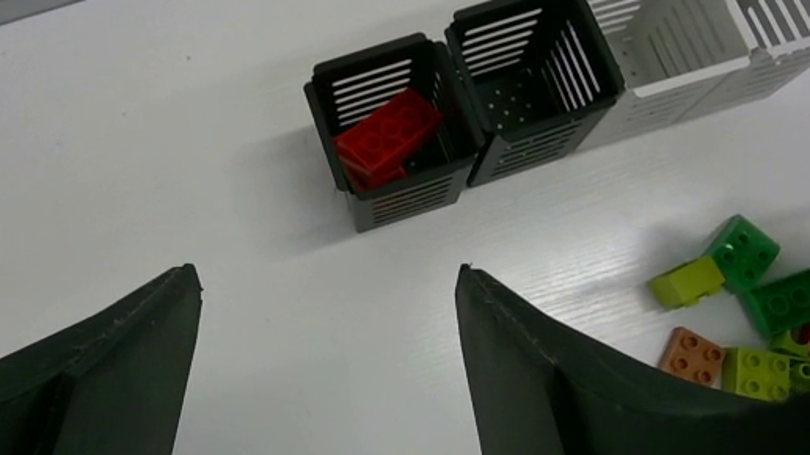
Which 3D move takes the yellow-green brick at pixel column 694, row 281 to the red lego at pixel column 401, row 126, stated as camera left/right, up/down and forward/back distances? Report lengths in centimetres. Round it.
Left by 19 centimeters, up by 10 centimeters and forward by 0 centimeters.

From the camera's view, to reach the green brick at pixel column 784, row 305, which way must the red lego at pixel column 401, row 126 travel horizontally?
Right.

When the red lego at pixel column 401, row 126 is moved to the green brick at pixel column 784, row 305, is the motion up or down in the image?
Down.

